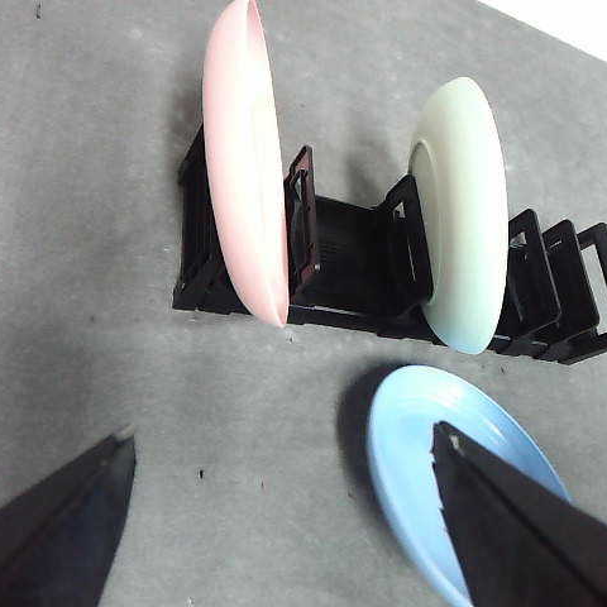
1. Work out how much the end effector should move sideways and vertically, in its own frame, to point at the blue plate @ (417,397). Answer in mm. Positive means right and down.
103, 155
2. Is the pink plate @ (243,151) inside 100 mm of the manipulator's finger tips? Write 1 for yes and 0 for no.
0
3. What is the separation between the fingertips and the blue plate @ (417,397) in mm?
346
